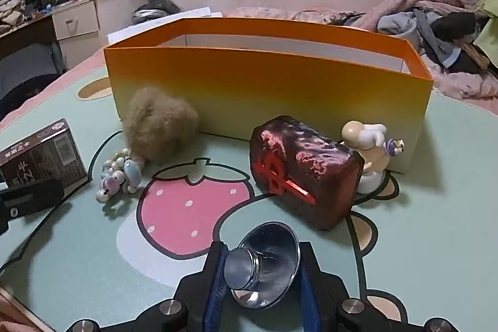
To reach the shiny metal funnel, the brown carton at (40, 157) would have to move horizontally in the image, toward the right.
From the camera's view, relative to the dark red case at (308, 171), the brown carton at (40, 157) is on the left.
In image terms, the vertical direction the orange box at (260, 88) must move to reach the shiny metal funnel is down.
